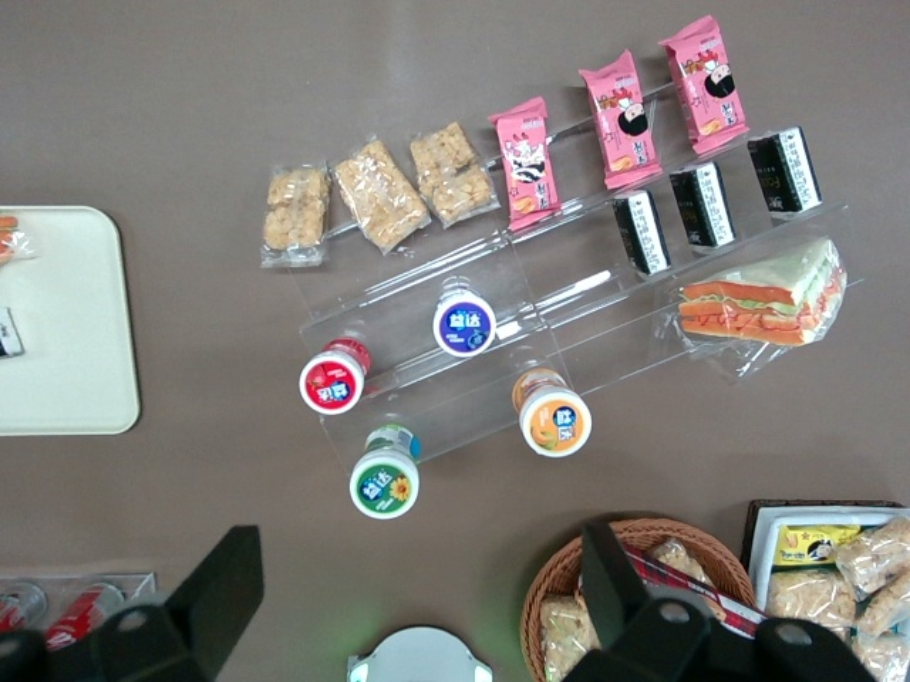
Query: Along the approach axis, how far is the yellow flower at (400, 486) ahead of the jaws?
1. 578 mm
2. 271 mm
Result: 2
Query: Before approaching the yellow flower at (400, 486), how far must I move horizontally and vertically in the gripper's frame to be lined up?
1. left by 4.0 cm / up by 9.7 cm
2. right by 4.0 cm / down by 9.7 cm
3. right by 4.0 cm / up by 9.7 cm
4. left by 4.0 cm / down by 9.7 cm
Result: 4
